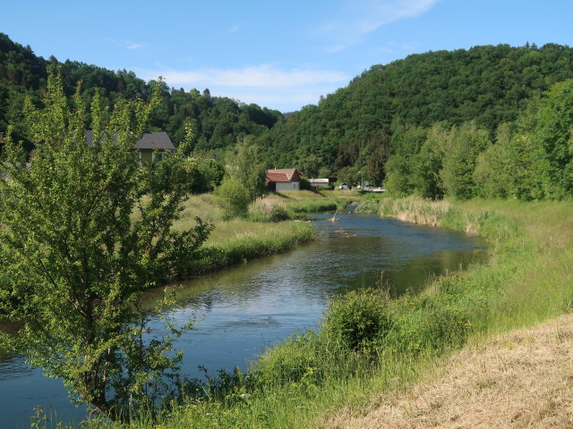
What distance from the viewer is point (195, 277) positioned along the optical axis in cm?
2217

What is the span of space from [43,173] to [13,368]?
6.14m

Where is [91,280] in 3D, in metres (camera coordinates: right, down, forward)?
(-3.24, 1.10, 8.16)

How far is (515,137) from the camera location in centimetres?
4647

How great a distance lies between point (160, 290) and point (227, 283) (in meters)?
2.84

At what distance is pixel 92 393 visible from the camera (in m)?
7.92

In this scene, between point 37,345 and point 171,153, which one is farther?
point 171,153

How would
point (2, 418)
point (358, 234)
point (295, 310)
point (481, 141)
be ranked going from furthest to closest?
1. point (481, 141)
2. point (358, 234)
3. point (295, 310)
4. point (2, 418)

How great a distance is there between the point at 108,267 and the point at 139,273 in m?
0.51

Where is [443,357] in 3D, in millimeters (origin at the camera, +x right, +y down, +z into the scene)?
(2662, 2420, 8305)

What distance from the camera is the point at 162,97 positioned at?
948 centimetres

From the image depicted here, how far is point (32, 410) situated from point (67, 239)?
13.5 ft

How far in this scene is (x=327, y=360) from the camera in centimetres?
985

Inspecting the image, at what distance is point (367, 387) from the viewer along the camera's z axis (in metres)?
7.21

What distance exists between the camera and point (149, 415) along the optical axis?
24.6ft

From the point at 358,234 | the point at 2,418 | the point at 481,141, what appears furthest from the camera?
the point at 481,141

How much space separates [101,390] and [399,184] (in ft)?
227

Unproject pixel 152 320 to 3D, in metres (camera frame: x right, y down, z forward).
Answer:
(-4.23, 3.35, 15.48)

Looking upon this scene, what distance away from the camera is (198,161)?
9.53 m

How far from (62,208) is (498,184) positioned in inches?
1802

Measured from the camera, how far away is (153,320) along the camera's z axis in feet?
50.8

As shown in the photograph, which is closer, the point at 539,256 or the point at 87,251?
the point at 87,251

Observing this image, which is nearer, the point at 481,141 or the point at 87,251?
the point at 87,251
